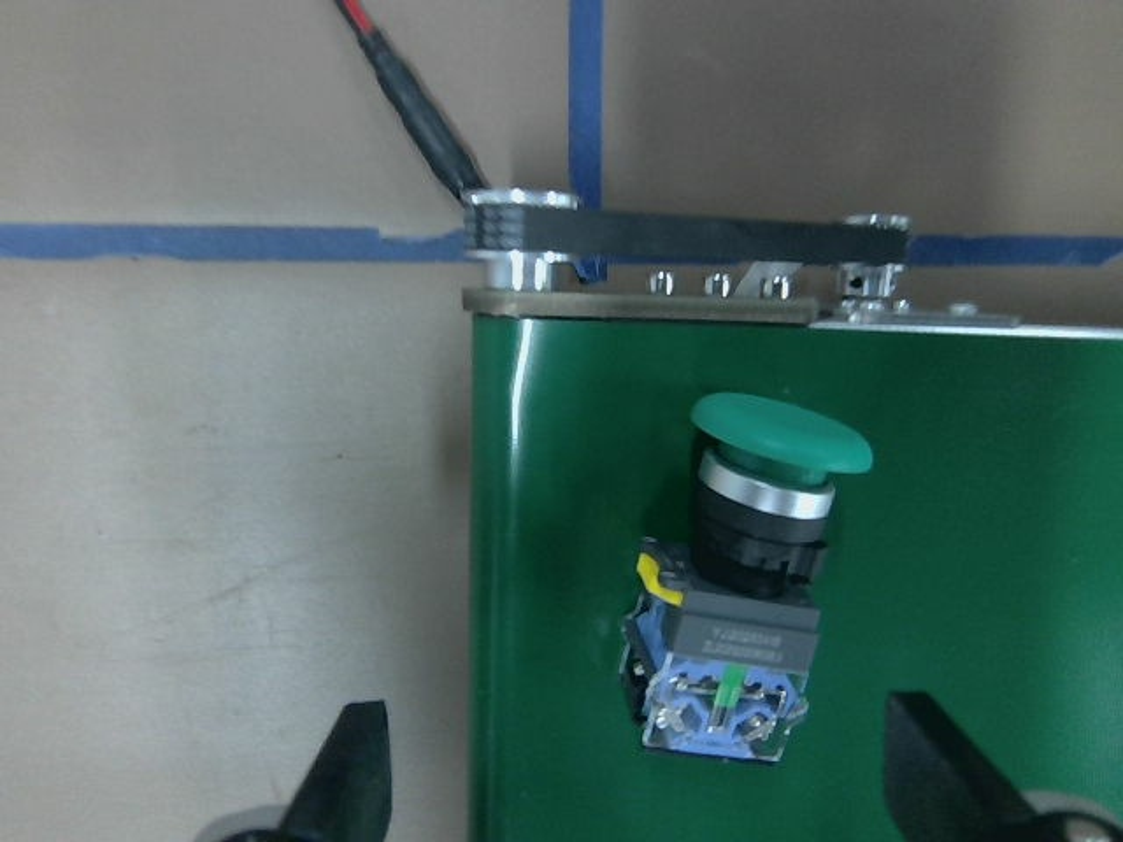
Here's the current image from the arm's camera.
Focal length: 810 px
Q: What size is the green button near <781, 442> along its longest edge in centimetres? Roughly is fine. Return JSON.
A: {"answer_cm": 4}
